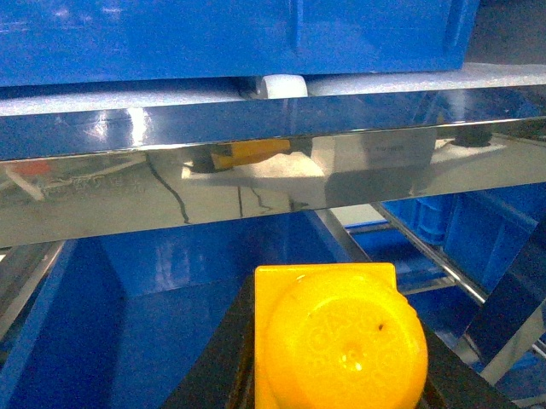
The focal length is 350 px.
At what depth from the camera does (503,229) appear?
21.33 inches

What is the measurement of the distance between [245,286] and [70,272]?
1.421 feet

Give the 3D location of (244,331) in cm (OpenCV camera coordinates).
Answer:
(-0.7, 2.4, 6.9)

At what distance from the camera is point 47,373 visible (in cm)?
33.0

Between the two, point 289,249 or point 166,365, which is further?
point 289,249

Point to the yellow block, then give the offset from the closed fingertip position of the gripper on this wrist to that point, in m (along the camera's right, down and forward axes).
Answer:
[341,336], offset (0.002, 0.000, -0.039)

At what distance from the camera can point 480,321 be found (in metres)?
0.348

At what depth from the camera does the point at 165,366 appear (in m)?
0.492

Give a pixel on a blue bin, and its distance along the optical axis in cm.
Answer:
(129,324), 56.1 cm

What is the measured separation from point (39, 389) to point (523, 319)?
43.6 centimetres

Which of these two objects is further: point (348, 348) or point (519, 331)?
point (519, 331)

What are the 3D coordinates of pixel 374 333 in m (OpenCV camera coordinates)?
(0.017, 0.022, 0.061)

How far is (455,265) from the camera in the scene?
0.708 meters

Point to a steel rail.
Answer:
(257,175)

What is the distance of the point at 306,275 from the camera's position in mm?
74

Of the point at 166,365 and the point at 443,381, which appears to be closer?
the point at 443,381

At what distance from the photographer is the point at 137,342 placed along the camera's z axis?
53.0cm

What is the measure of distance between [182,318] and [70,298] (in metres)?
0.197

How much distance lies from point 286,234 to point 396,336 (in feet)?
1.867

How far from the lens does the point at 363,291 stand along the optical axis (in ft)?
0.211
